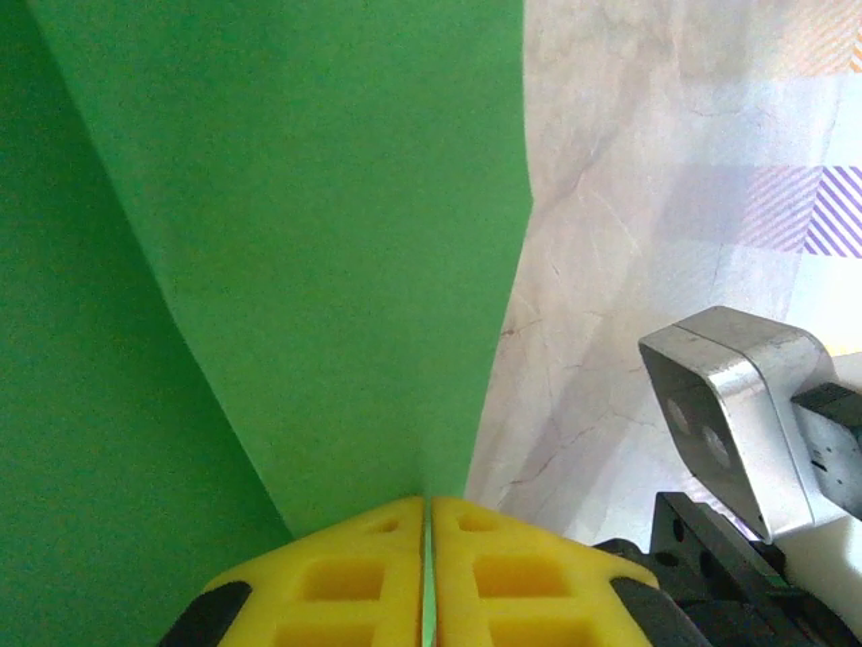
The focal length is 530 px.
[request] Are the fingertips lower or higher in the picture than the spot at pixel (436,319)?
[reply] The fingertips are lower in the picture.
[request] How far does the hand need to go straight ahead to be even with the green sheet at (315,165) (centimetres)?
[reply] 1.4 cm.
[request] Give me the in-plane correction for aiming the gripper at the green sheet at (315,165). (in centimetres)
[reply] Correction is 1.7 cm to the left and 5.9 cm up.
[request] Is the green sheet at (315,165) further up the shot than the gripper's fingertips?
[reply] Yes.
